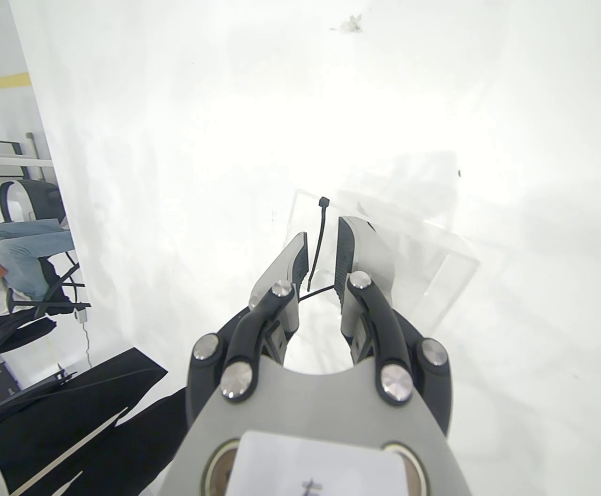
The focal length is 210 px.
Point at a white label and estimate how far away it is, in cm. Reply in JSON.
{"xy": [272, 464], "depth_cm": 4.2}
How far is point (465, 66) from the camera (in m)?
0.10
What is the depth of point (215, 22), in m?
0.16
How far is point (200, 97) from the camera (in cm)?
18.4
